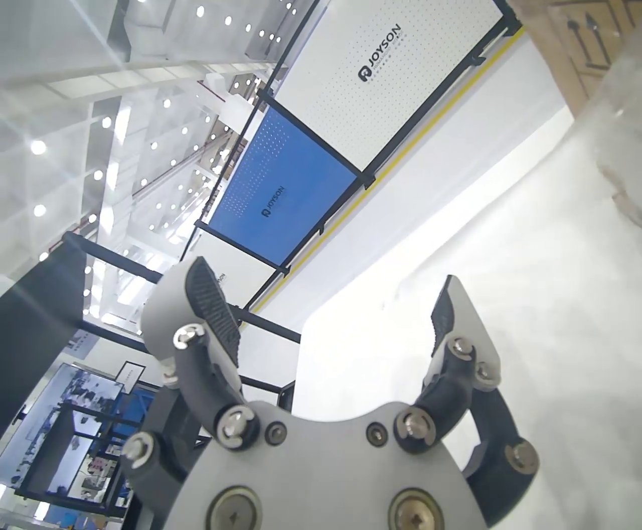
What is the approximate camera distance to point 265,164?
7.043 ft

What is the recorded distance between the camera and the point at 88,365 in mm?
2901

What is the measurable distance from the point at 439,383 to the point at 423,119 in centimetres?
238.7

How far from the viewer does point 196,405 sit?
64 mm

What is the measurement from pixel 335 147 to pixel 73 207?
15.217 ft

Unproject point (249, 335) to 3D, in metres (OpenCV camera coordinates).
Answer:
(-0.940, 0.851, 2.878)

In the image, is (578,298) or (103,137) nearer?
(578,298)

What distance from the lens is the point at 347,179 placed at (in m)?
2.231

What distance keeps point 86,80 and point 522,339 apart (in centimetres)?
533.7

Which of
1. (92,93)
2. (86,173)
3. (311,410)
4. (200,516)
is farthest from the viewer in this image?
(86,173)

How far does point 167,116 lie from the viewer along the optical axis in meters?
4.355

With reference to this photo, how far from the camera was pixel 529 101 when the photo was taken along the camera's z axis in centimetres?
111.7

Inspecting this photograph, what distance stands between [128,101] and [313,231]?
4117mm

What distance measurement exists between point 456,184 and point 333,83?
1.247 metres

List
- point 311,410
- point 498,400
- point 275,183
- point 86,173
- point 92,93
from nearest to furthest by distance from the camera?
1. point 498,400
2. point 311,410
3. point 275,183
4. point 92,93
5. point 86,173

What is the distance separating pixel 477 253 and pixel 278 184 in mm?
2248

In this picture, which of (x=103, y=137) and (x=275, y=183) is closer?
(x=275, y=183)

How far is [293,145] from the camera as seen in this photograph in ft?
6.720

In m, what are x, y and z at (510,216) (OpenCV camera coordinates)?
(0.171, -0.046, 0.217)

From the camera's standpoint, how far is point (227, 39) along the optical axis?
4498 mm

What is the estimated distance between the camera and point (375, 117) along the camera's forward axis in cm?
191.7

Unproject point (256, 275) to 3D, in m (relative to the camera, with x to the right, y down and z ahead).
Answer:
(-0.854, 0.127, 2.894)

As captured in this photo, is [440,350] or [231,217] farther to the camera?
[231,217]
